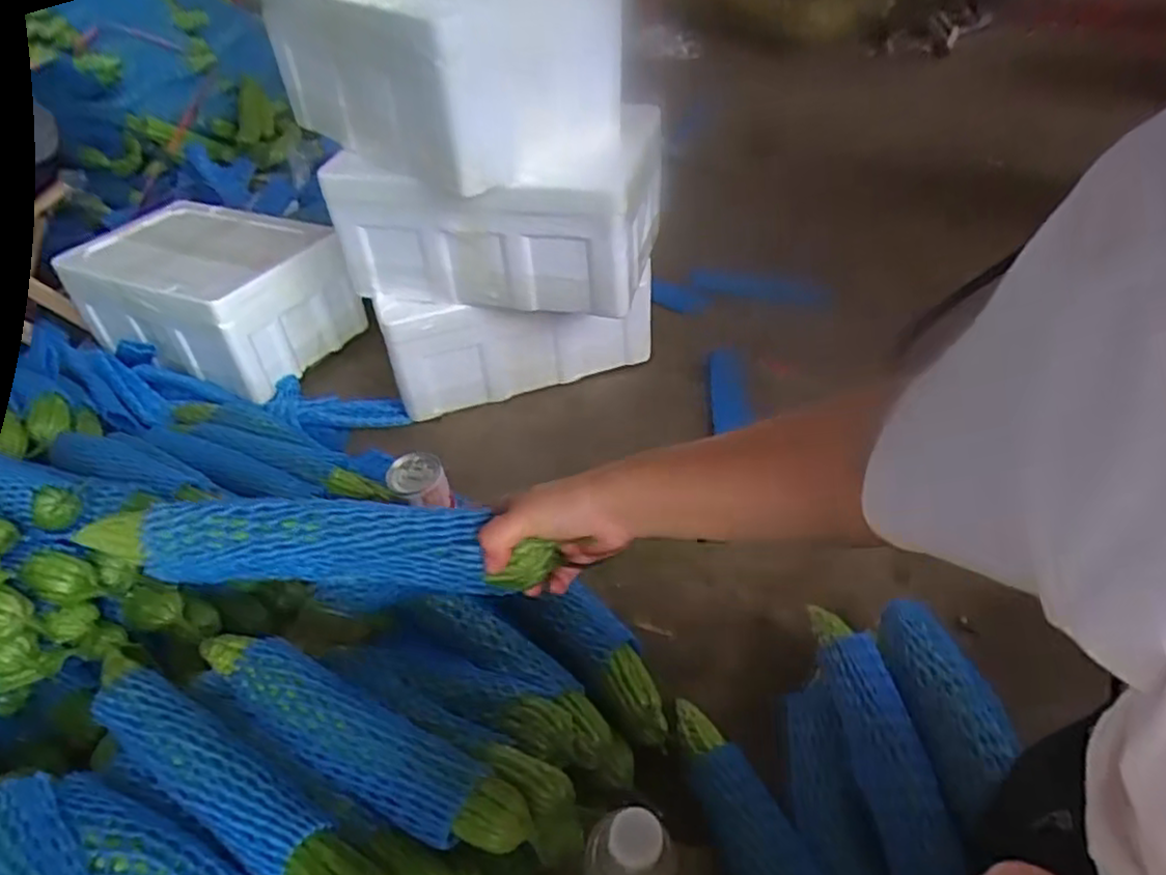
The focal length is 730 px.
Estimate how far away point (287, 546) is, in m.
0.49
